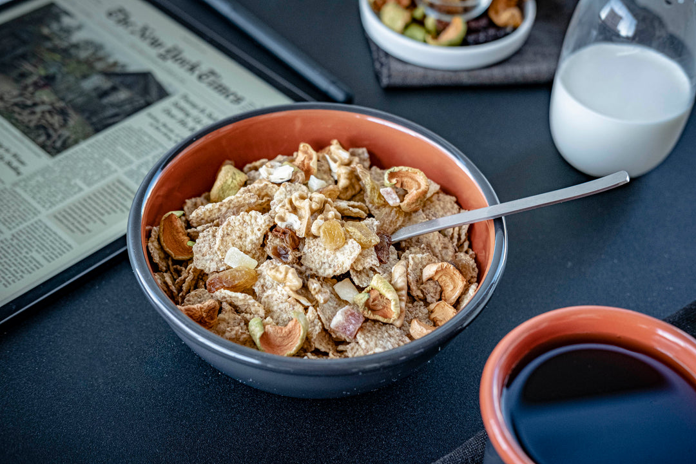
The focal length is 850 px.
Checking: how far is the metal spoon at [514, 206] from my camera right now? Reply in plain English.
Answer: I'd estimate 0.354 m.
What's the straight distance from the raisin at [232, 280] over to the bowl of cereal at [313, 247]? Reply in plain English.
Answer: Estimated: 0.036 m.
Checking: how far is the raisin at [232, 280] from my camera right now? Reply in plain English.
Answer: The depth is 0.348 m.
